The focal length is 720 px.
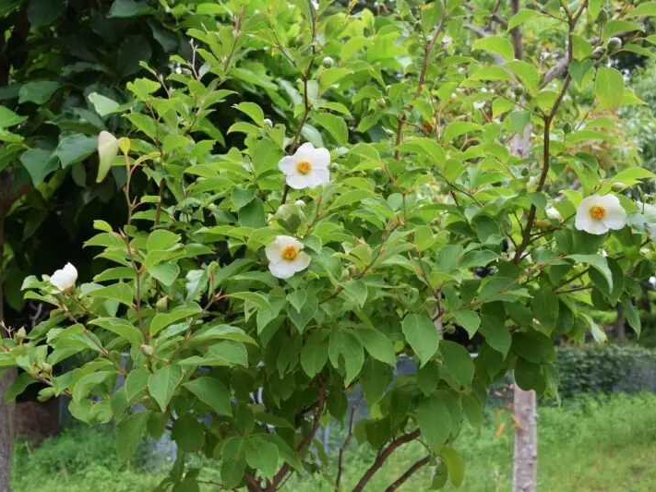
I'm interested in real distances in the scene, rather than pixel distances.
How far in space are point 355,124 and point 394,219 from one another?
33.4 inches

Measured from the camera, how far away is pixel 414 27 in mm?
1403

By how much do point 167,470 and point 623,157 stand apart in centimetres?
378

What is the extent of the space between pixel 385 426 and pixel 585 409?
6.95m

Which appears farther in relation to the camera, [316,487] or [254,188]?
[316,487]

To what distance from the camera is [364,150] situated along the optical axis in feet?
3.76

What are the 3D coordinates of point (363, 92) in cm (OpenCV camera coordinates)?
(7, -29, 139)

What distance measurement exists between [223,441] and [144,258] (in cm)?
35

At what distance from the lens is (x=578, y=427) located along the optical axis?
21.4 ft

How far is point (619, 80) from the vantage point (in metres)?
1.01

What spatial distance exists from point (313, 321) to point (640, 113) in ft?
17.9

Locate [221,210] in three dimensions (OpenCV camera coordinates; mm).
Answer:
(-193, -65, 1313)

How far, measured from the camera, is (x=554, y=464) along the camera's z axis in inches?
213

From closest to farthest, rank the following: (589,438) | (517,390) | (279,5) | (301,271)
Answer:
1. (301,271)
2. (279,5)
3. (517,390)
4. (589,438)

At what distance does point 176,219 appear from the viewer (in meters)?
1.49

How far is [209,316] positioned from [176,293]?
112 mm

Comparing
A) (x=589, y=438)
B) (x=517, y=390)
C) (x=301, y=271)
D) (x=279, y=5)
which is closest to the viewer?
(x=301, y=271)

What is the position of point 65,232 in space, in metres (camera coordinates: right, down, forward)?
(-0.68, -0.04, 1.85)

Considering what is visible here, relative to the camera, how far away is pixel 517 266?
1.15 m

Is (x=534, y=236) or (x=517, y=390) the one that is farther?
(x=517, y=390)

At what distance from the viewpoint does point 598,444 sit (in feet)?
19.8

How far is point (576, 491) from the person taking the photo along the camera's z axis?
4785 mm

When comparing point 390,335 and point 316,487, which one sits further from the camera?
point 316,487
